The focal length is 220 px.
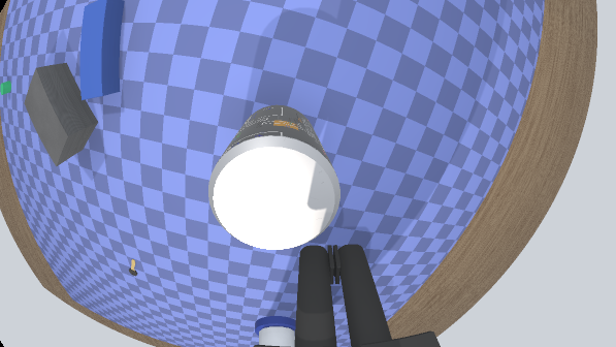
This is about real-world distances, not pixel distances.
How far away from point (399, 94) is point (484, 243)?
2714mm

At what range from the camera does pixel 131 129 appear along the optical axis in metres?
0.185

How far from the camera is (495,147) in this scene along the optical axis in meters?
0.246

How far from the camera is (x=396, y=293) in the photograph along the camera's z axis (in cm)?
37.2

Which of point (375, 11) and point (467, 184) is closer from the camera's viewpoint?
point (375, 11)

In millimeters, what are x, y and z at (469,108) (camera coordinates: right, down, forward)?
(202, -82, 216)

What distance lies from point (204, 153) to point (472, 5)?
0.355 meters

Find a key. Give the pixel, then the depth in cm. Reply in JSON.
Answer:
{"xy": [132, 269], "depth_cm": 27.3}

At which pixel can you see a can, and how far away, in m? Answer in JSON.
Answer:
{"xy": [274, 182], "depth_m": 0.109}

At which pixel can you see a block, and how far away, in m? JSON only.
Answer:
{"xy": [107, 54], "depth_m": 0.129}

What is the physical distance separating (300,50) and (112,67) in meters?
0.194

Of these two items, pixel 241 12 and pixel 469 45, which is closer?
pixel 241 12

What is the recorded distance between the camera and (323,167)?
10.9cm

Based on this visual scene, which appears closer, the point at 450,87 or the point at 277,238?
the point at 277,238

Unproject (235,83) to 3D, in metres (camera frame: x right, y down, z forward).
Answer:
(-0.067, -0.083, 0.184)

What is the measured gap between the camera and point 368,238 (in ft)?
0.937

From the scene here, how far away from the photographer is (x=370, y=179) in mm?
244

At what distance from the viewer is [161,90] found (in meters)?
0.175

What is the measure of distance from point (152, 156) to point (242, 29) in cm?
16.3

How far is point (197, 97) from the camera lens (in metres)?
0.184
